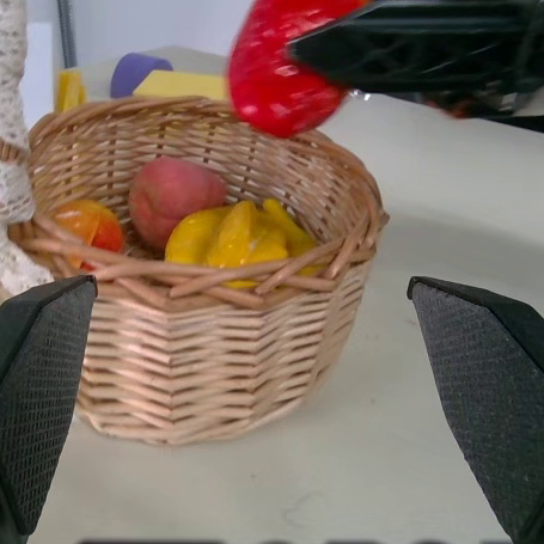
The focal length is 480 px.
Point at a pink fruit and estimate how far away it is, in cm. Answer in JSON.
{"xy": [176, 201], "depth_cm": 31.1}
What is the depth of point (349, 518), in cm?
20.0
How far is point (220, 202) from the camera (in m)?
0.327
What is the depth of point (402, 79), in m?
0.161
